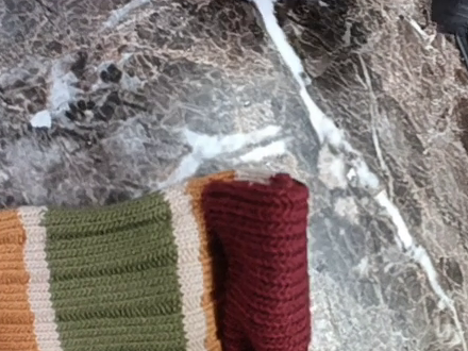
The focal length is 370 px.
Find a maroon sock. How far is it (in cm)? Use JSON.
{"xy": [256, 221], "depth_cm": 8.0}
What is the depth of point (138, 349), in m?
0.078
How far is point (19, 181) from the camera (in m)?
0.078
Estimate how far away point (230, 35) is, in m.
0.108
